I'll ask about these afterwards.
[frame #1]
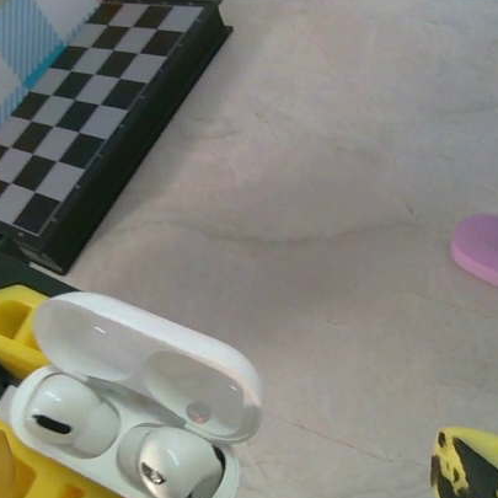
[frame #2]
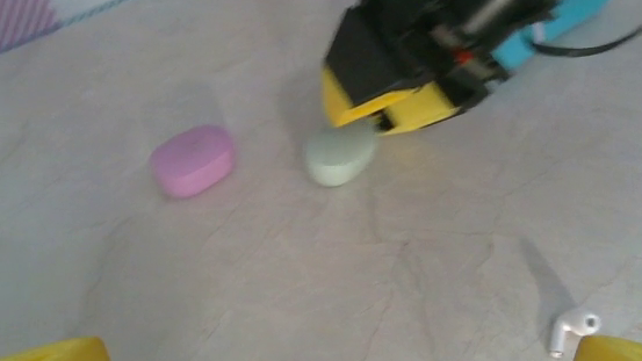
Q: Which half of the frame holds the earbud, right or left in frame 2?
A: right
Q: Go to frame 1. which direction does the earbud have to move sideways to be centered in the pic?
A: right
